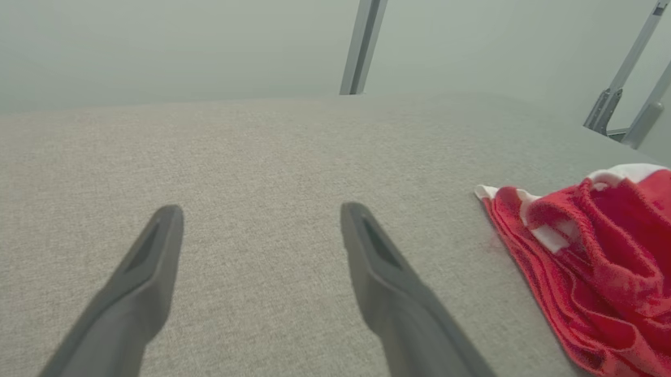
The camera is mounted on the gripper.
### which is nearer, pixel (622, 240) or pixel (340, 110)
I'd say pixel (622, 240).

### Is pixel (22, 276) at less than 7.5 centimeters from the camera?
no

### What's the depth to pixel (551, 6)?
Looks like 99.3 centimeters.

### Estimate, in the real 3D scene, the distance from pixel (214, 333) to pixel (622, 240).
Close to 22.2 centimeters.

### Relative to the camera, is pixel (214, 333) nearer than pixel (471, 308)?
yes

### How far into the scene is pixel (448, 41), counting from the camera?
Close to 90.3 centimeters.

